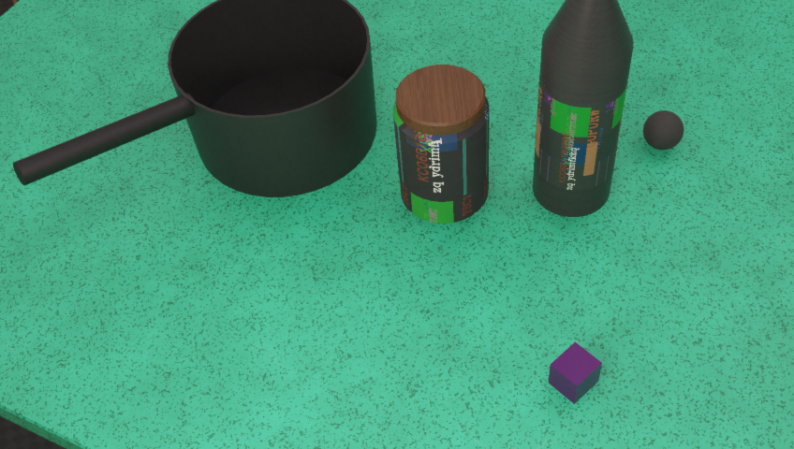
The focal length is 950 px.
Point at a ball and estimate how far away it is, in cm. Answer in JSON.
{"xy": [663, 130], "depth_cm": 93.4}
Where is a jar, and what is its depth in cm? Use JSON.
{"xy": [442, 142], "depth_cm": 82.8}
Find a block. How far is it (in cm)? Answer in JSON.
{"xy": [574, 372], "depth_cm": 77.3}
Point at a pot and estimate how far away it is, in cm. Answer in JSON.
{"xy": [256, 79], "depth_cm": 106.7}
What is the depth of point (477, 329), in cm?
84.1
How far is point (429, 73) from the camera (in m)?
0.858
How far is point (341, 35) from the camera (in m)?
1.009
